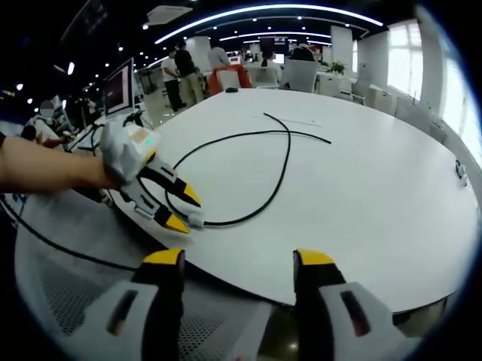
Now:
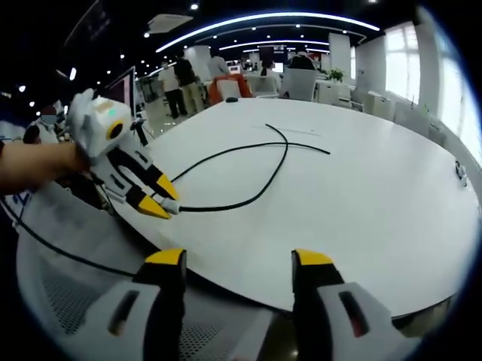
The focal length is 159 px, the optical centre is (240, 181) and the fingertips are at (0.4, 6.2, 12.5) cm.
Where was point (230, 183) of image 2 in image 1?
[229, 171]
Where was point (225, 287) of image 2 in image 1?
[227, 281]
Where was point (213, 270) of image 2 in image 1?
[215, 265]
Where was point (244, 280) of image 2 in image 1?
[246, 275]
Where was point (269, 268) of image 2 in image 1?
[271, 263]
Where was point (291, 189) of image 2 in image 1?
[293, 180]
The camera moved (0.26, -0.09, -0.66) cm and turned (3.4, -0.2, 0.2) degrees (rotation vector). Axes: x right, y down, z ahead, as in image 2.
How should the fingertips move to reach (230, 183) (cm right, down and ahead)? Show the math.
Match in image 1: (229, 171)
Lens distortion: small
With the camera's turn undone = (229, 171) rotated by (-3.4, 0.2, -0.2) degrees = (230, 180)
Parallax in y = 180 − 183 = -3 px, too small to triangulate
Estimated depth ≈ 38.2 cm
Right of the camera ≈ -2.6 cm
Down from the camera ≈ 0.5 cm
From the fingertips = (right, down, depth) − fingertips = (-2.6, 0.5, 38.2) − (0.4, 6.2, 12.5) = (-3.0, -5.7, 25.7) cm
Is that point where the fingertips would close? no
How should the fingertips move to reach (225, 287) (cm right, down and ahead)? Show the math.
Match in image 1: (227, 281)
Lens distortion: too large to triangulate
Estimated depth ≈ 20.1 cm
Right of the camera ≈ -2.3 cm
Down from the camera ≈ 16.1 cm
From the fingertips = (right, down, depth) − fingertips = (-2.3, 16.1, 20.1) − (0.4, 6.2, 12.5) = (-2.7, 9.9, 7.6) cm
Is that point where the fingertips would close? no
